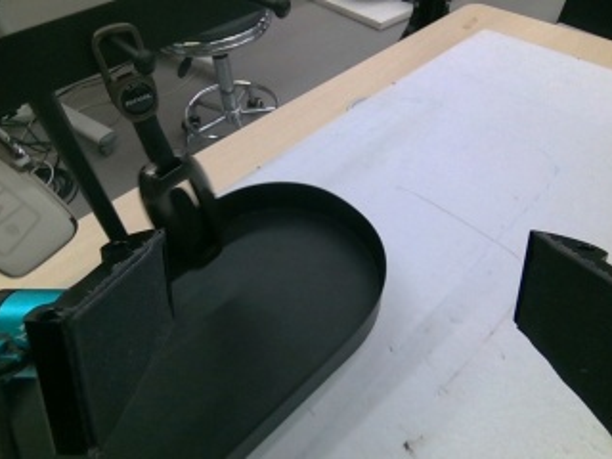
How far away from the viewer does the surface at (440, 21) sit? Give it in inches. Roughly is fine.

about 24in

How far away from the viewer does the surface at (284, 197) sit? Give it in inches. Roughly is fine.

about 14in

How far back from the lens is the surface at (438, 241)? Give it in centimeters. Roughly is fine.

about 33cm

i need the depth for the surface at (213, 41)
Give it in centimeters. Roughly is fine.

about 101cm

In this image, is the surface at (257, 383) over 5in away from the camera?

yes

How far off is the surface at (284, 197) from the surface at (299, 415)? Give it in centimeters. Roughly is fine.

about 17cm

